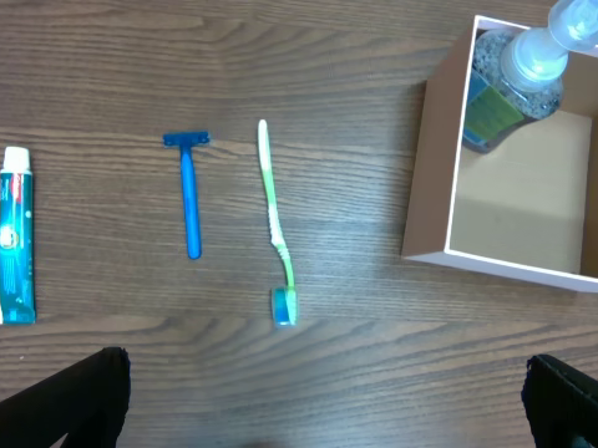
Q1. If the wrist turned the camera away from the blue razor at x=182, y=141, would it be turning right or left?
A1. right

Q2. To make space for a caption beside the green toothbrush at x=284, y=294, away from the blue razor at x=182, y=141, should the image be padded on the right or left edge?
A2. right

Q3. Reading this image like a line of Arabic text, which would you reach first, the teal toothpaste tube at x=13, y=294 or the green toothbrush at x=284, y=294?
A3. the green toothbrush

